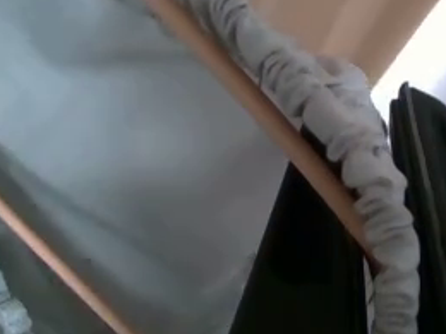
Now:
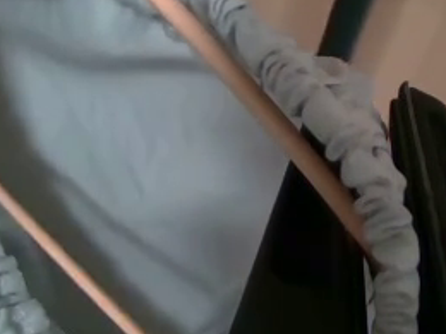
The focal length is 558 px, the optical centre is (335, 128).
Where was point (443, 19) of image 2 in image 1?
out of view
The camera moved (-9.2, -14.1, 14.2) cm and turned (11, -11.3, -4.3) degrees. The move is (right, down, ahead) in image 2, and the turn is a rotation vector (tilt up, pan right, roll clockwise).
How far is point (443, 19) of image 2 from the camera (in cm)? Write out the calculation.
Same point in image 1: out of view, so can't triangulate
Depth ≈ 67.4 cm
